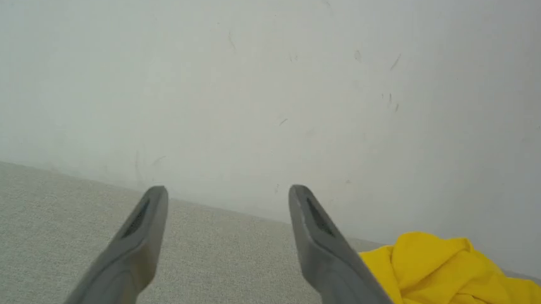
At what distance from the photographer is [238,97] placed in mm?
519

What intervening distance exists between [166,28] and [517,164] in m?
0.67

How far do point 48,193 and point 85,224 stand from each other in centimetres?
8.4

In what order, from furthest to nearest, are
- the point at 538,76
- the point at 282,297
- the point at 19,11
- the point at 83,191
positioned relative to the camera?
the point at 538,76 > the point at 19,11 > the point at 83,191 > the point at 282,297

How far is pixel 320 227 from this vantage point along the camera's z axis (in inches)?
3.52

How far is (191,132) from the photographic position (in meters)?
0.53

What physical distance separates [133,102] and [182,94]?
3.33 inches

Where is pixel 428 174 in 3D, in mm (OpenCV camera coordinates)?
(289, 42, 605)

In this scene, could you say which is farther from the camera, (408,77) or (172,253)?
(408,77)

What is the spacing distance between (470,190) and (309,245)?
65.9cm

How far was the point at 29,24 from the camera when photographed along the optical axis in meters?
0.44

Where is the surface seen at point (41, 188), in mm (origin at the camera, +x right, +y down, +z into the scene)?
(-287, 46, 360)

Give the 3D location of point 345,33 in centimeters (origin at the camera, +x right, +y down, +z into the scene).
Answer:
(11.5, -18.5, 49.5)

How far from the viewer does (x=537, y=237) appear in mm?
686

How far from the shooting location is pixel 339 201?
0.61m

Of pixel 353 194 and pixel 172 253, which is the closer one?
pixel 172 253

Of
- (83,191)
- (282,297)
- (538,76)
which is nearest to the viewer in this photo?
(282,297)

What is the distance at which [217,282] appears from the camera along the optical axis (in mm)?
291

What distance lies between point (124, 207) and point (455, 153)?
22.22 inches

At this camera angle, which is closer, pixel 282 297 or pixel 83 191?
pixel 282 297

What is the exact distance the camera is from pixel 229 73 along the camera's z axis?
1.648 ft

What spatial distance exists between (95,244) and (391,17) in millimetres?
507

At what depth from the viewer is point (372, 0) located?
48.1 centimetres
